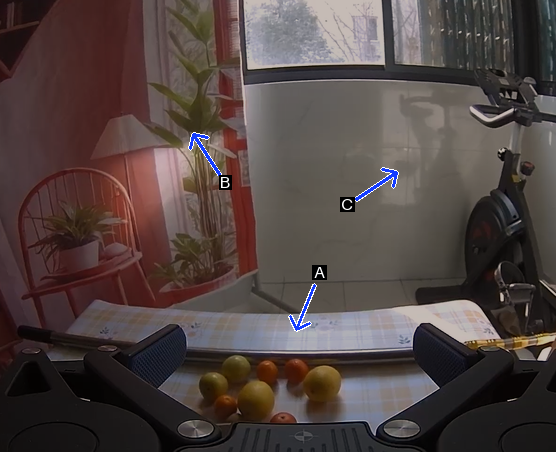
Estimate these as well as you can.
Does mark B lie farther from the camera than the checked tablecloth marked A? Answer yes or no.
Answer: yes
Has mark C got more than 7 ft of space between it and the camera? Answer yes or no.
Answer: no
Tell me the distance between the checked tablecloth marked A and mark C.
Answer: 3.6 ft
